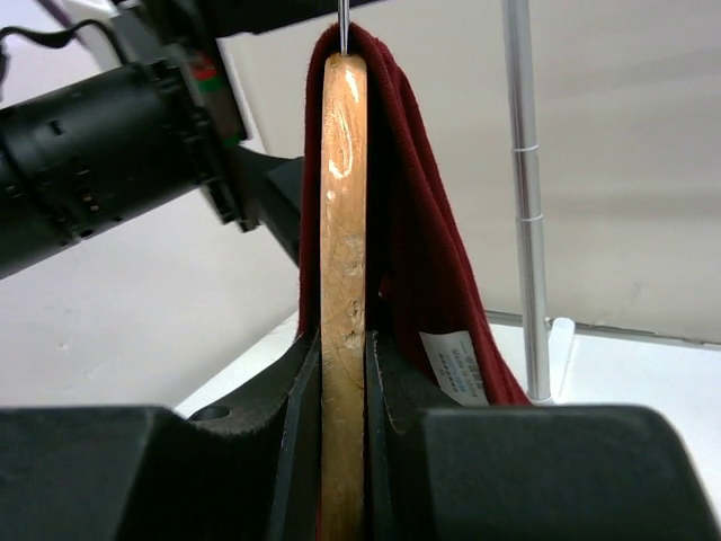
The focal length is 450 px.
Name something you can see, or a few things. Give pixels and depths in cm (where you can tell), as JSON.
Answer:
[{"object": "shirt", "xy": [416, 260], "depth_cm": 14.0}, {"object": "hanger", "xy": [343, 203]}]

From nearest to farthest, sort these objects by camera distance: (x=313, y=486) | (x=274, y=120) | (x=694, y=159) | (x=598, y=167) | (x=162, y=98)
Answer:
(x=313, y=486) → (x=162, y=98) → (x=694, y=159) → (x=598, y=167) → (x=274, y=120)

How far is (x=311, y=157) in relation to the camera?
0.124 m

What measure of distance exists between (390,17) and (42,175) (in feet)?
1.966

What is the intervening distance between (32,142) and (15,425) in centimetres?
16.8

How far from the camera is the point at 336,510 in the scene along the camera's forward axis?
106 millimetres

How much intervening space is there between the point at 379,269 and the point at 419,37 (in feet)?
1.936

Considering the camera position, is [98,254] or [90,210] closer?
[90,210]

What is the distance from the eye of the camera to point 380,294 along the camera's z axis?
0.147 meters

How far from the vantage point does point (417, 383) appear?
93 millimetres

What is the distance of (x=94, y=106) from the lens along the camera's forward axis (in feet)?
0.547

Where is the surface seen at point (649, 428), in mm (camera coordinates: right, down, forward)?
(22, 12, 34)

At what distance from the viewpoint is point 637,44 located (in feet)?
1.616

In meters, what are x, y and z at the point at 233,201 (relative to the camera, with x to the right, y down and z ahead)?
(-0.055, -0.031, 0.191)

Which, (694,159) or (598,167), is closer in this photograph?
(694,159)

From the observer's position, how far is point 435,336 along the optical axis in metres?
0.146

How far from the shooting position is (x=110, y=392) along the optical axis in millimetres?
691

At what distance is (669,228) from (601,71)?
0.212 metres
